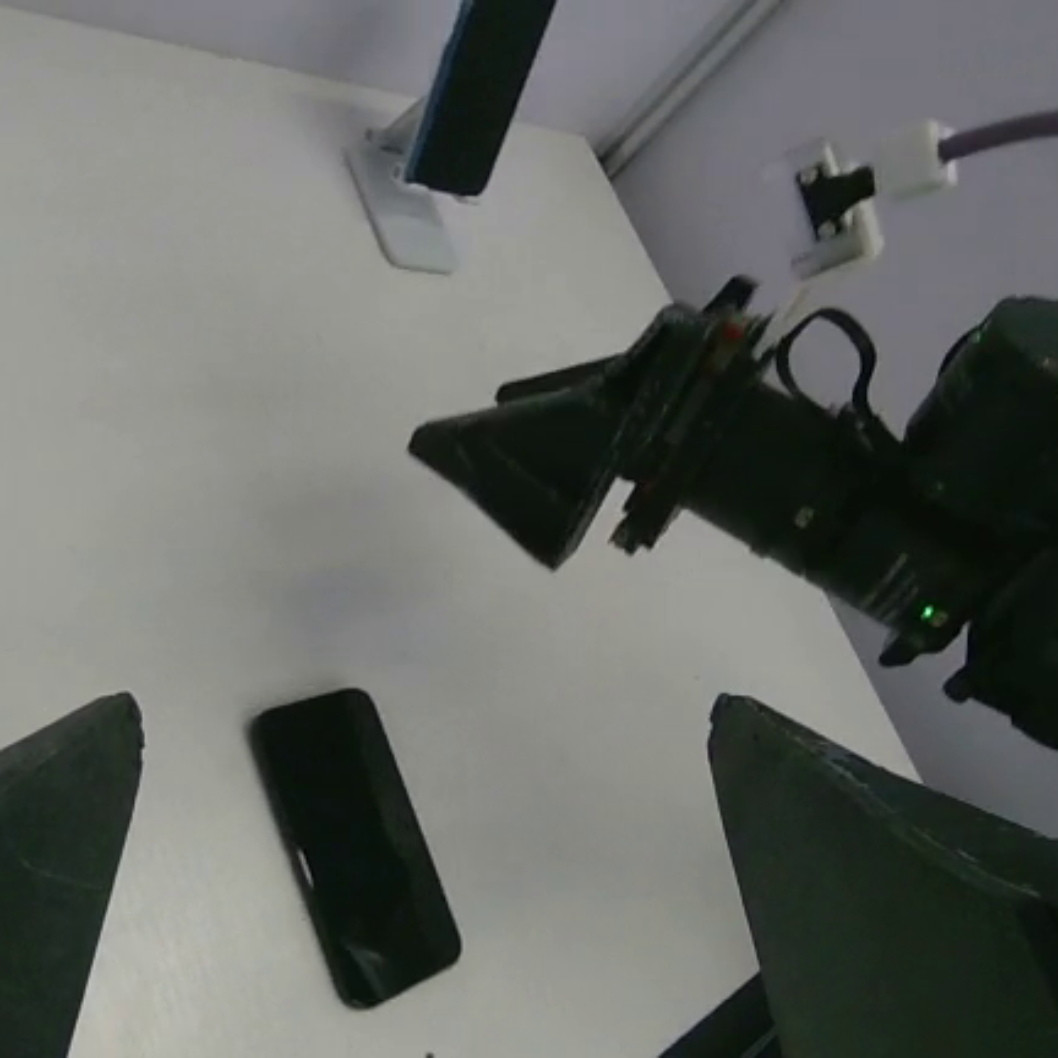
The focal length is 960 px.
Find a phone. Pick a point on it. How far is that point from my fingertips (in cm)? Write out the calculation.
Where the fingertips would meet: at (424, 714), depth ≈ 14.9 cm
Phone: at (371, 887), depth ≈ 45.8 cm
Ahead = object depth - fingertip depth = 45.8 - 14.9 = 30.9 cm
Right of the fingertips ≈ -2.9 cm
Down from the fingertips ≈ 11.8 cm
Total distance = √(ahead² + right² + down²) = √(30.9² + (-2.9)² + 11.8²) = 33.2 cm
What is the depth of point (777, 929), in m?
0.12
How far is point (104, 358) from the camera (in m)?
0.50
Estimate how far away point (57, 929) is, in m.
0.12
